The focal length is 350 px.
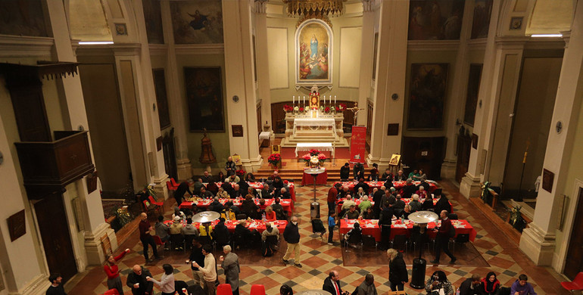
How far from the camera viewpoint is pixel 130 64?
1235 cm

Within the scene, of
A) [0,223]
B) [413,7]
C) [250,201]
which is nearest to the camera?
[0,223]

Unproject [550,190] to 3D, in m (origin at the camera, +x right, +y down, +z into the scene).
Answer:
(6.53, 1.10, 8.95)

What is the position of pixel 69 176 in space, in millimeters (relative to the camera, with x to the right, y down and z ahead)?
(-4752, 623, 7578)

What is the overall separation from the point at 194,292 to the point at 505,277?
7474mm

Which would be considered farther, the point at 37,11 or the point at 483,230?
the point at 483,230

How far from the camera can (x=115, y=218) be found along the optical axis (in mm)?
11516

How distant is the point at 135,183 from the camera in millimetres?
13602

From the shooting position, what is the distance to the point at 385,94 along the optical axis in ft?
50.3

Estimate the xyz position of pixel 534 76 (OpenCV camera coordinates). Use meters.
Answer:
(8.40, -2.47, 12.23)

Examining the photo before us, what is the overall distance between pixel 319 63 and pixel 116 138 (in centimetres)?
1396

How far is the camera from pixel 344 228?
32.6 ft

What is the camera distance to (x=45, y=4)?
798 centimetres

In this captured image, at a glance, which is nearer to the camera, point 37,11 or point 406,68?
point 37,11

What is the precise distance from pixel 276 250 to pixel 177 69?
9351mm

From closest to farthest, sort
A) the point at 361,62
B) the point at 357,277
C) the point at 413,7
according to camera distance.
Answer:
the point at 357,277, the point at 413,7, the point at 361,62

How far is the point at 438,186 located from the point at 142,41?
12114mm

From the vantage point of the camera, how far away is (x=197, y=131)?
1614 cm

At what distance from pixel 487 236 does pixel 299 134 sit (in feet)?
32.6

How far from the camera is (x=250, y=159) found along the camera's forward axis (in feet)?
53.0

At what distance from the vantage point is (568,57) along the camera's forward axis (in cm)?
852

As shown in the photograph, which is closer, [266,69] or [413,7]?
[413,7]

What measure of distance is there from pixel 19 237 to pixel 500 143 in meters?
14.3
